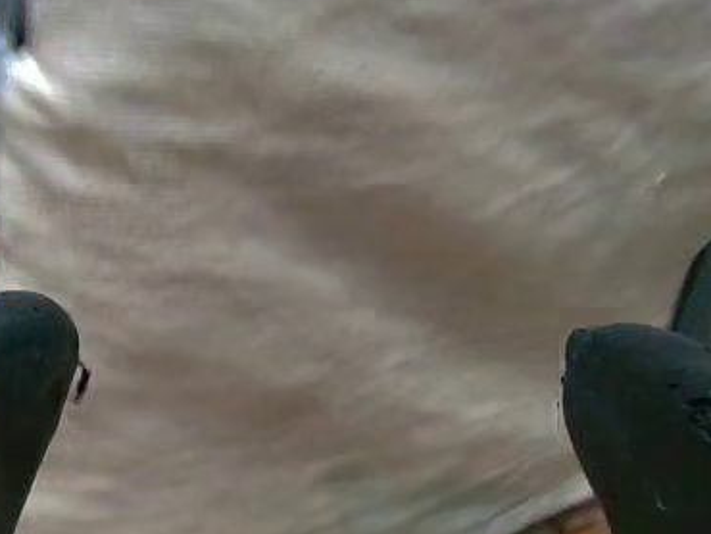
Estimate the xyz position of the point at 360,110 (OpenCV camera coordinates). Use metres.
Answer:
(0.001, -0.044, 0.220)

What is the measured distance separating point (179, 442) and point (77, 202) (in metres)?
0.094

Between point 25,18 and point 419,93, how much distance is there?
0.354 ft

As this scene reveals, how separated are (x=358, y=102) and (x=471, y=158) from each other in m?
0.043

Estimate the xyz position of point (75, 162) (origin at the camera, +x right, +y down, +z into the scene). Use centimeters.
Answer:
(-7.3, -2.7, 19.5)

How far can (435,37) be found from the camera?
0.222 metres

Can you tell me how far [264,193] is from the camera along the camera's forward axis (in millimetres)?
224

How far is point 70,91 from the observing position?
186 millimetres

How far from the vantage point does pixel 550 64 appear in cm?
24.3

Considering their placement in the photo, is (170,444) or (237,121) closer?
(237,121)

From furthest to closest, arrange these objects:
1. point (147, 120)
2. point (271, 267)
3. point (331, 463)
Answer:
1. point (331, 463)
2. point (271, 267)
3. point (147, 120)

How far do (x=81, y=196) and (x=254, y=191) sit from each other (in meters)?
0.049

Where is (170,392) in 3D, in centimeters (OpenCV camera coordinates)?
(-5.9, 4.0, 24.1)

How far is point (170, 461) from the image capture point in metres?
0.256

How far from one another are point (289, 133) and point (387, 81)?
3.1 cm

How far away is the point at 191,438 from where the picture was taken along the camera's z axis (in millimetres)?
256

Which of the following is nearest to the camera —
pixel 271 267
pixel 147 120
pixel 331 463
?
pixel 147 120

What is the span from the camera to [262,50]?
0.203 metres

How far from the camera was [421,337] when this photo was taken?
11.01 inches

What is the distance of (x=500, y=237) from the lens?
0.861 ft

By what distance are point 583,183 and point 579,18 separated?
55mm

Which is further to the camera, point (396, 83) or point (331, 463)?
point (331, 463)
